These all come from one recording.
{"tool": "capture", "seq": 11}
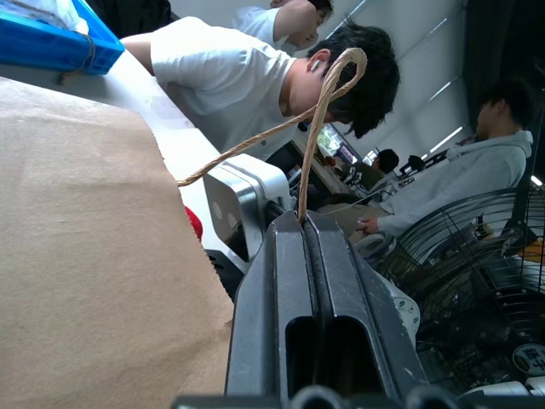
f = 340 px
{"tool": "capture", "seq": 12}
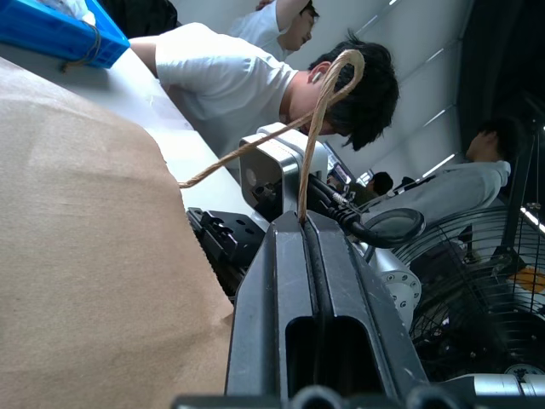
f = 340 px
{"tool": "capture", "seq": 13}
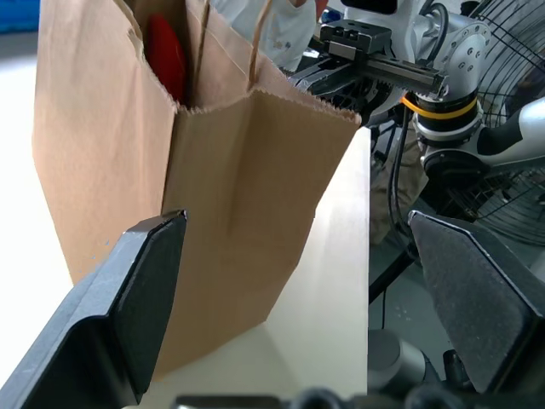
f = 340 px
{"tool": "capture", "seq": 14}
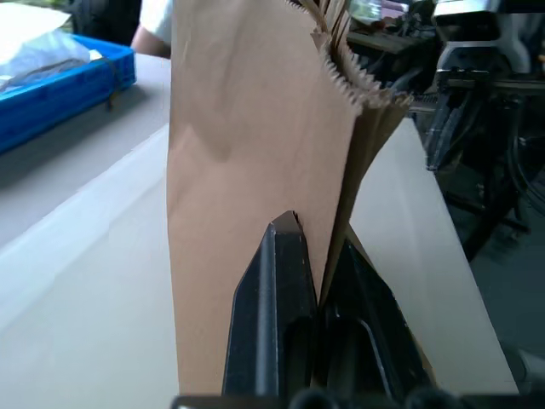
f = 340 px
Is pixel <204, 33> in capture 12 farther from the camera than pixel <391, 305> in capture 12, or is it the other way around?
pixel <204, 33> in capture 12
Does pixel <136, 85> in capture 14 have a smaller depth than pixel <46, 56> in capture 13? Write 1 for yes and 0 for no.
0
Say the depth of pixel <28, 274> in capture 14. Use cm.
roughly 23.0 centimeters
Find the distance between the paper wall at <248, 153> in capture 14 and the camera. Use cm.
roughly 12.6 centimeters
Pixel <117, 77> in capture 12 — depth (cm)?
roughly 51.8 centimeters
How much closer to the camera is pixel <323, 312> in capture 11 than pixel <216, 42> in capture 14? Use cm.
8.4 centimeters
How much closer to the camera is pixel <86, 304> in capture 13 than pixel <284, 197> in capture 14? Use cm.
3.7 centimeters
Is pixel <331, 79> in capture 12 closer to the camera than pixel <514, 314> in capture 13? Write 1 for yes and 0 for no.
0
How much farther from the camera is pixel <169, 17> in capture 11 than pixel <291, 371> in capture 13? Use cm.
76.3 centimeters
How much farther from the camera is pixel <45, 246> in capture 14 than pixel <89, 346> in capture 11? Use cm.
15.4 centimeters
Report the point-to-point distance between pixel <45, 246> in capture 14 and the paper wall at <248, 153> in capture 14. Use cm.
roughly 21.2 centimeters
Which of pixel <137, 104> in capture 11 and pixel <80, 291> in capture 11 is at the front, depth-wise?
pixel <80, 291> in capture 11
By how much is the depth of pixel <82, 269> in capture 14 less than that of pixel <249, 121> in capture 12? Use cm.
60.9 centimeters
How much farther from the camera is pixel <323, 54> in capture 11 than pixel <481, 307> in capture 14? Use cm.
47.1 centimeters
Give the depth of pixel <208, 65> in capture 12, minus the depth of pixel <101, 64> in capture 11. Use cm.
26.6 centimeters
